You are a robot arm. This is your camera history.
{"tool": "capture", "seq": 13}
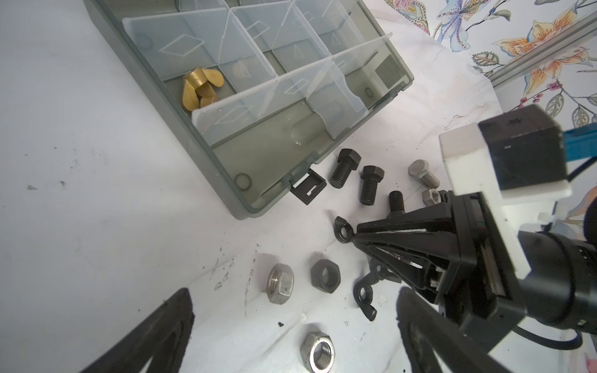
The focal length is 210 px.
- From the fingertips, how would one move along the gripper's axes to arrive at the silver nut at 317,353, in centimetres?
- Relative to the jaws and in their own frame, the silver nut at 317,353 is 1.9 centimeters to the right, 10.0 centimeters down and 2.9 centimeters forward.
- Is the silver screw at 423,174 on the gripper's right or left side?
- The silver screw at 423,174 is positioned to the gripper's right.
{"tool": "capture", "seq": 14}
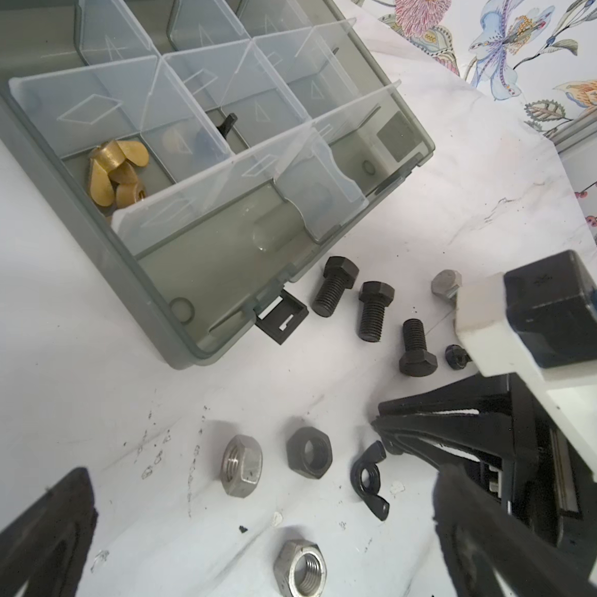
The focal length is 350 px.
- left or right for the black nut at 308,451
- With the gripper as reference, the black nut at 308,451 sits to the right.
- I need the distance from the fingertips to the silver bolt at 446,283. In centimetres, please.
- The distance from the fingertips to the silver bolt at 446,283 is 28.8 centimeters.
